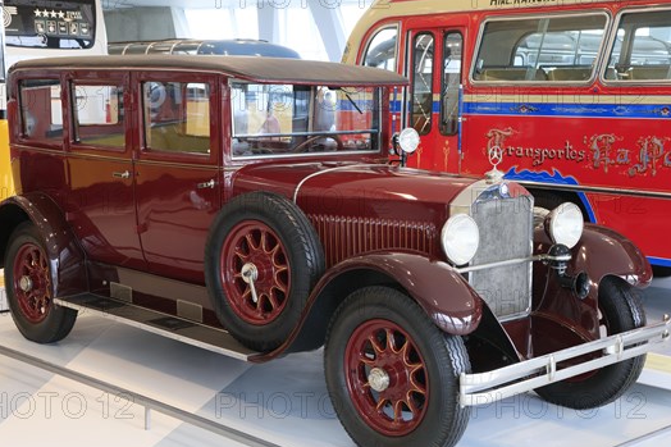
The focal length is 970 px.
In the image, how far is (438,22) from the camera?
7927 mm

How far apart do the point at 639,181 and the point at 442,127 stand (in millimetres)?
1853

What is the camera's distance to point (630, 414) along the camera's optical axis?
187 inches

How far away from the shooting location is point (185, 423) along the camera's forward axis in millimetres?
4602

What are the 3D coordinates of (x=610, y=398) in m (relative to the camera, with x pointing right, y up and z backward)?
(1.31, -0.84, -4.62)

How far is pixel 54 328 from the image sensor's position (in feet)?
19.0

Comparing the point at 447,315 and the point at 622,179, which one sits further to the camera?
the point at 622,179

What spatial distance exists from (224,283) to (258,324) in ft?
0.98

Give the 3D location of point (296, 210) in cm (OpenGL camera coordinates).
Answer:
(-18, 6, -445)

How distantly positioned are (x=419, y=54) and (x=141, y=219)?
140 inches

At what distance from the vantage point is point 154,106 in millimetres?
5267

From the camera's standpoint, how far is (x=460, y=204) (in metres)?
4.27

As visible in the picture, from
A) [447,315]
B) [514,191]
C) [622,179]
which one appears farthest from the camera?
[622,179]

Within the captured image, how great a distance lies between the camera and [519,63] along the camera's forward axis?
7.39 m

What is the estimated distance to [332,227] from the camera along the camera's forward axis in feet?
15.3

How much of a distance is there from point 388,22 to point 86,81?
3.42m

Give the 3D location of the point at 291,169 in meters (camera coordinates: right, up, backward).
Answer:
(-0.22, 0.27, -4.95)

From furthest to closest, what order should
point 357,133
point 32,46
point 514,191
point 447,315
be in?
1. point 32,46
2. point 357,133
3. point 514,191
4. point 447,315

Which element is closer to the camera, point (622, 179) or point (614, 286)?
point (614, 286)

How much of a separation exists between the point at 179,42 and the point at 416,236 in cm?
1275

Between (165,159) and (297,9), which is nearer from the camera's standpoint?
(165,159)

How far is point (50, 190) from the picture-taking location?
5938mm

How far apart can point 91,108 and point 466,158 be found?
323 centimetres
